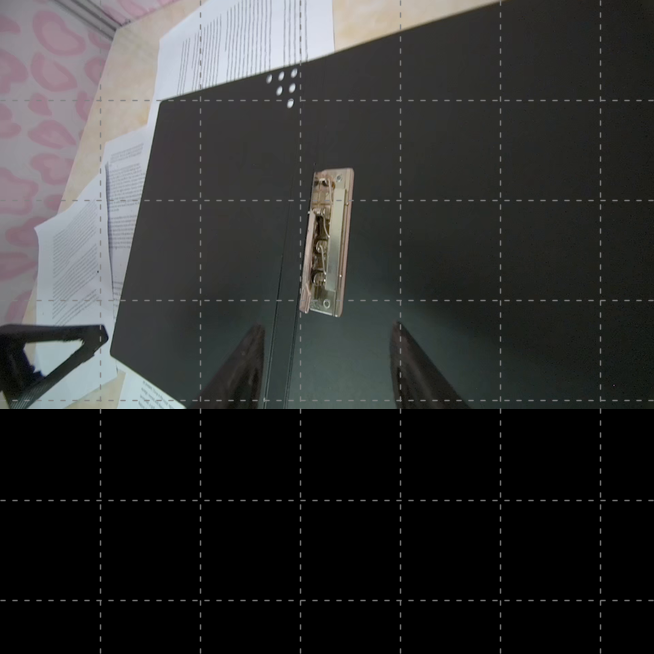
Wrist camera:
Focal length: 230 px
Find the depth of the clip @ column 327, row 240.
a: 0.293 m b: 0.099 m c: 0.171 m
c: 0.171 m
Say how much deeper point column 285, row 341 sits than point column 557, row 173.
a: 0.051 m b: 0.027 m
a: 0.051 m
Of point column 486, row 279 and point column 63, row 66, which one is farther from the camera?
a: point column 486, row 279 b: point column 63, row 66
b: point column 63, row 66
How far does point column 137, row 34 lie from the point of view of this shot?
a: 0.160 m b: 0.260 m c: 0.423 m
c: 0.423 m
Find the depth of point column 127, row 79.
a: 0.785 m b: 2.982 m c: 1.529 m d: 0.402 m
d: 0.402 m
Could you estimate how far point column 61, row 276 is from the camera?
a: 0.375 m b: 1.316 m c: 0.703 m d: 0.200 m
a: 0.375 m
